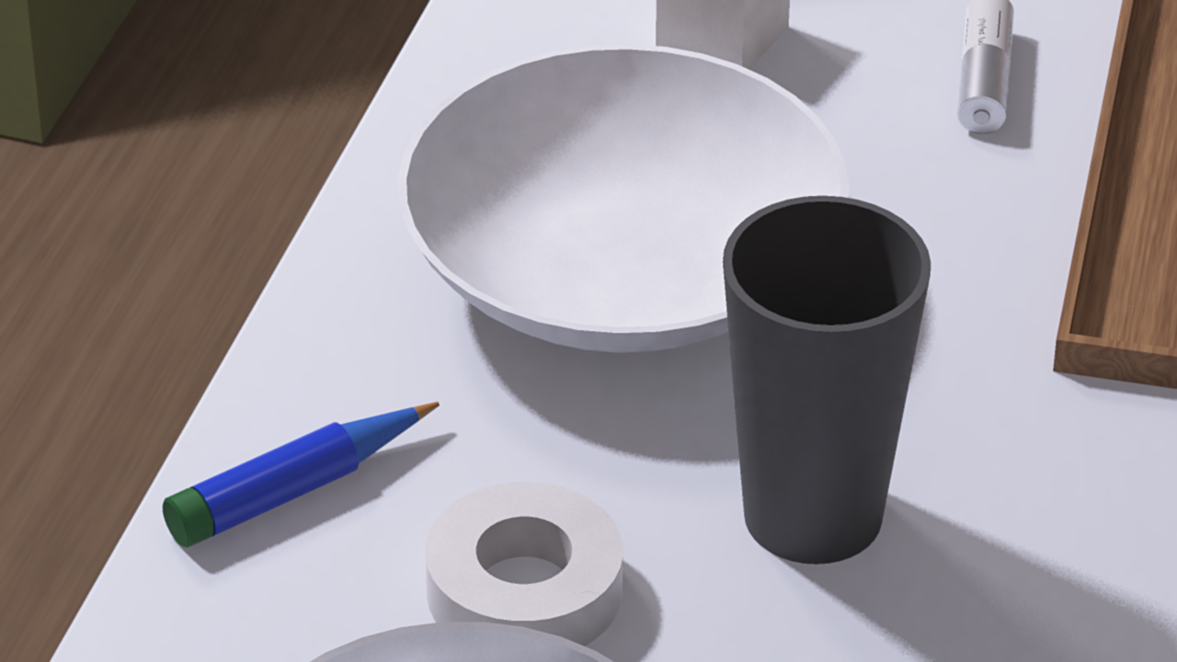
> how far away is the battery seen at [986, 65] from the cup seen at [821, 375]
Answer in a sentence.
A string stretched from the cup seen at [821, 375] to the battery seen at [986, 65] would measure 0.28 m.
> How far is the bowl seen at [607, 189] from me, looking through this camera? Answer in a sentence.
The bowl seen at [607, 189] is at a depth of 1.57 m.
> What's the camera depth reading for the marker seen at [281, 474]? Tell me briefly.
The depth of the marker seen at [281, 474] is 1.44 m.
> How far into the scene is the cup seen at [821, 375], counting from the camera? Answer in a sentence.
Looking through the camera, the cup seen at [821, 375] is about 1.36 m away.
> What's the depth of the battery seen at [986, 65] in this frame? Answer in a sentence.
The battery seen at [986, 65] lies at roughly 1.60 m from the camera.
